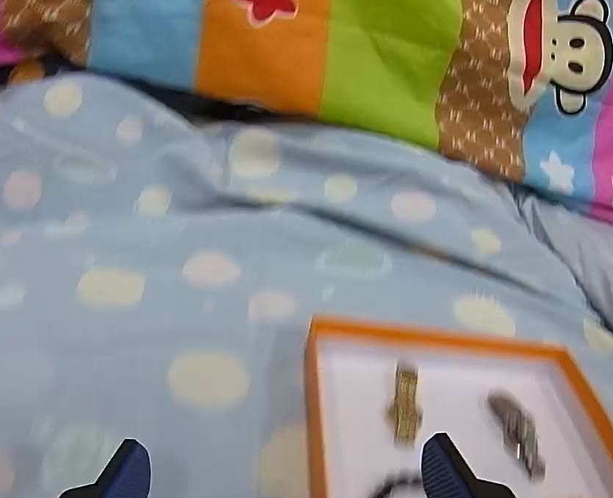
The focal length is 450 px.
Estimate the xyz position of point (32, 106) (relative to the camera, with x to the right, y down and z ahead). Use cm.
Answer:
(-30.3, -17.4, 42.8)

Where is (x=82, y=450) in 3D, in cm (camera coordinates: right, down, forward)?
(-11.4, 10.0, 19.4)

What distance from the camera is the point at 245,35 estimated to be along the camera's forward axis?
17.14 inches

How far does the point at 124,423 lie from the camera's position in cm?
21.5

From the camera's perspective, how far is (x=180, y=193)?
44.1cm

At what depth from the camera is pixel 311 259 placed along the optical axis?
396 mm

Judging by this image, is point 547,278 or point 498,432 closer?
point 498,432

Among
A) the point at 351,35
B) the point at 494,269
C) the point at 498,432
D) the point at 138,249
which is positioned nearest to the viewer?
the point at 498,432

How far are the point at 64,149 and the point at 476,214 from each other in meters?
0.450

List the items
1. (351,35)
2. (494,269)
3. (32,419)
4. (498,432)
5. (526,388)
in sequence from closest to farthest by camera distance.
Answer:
(32,419) → (498,432) → (526,388) → (494,269) → (351,35)

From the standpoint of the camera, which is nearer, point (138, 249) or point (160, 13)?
point (138, 249)

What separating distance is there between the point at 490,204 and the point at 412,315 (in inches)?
7.92

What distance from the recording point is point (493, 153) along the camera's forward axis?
21.58 inches

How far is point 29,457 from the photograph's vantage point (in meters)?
0.180

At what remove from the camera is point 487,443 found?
0.249 m

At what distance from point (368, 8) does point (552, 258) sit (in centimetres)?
34.7

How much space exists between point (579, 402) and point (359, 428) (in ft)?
0.567

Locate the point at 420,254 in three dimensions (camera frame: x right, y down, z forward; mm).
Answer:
(109, 3, 428)

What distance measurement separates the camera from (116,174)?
451mm

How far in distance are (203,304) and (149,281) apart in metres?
0.050

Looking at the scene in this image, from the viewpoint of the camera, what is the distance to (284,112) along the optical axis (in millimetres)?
495

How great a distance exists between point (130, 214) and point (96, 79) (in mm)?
186

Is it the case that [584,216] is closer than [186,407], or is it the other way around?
[186,407]
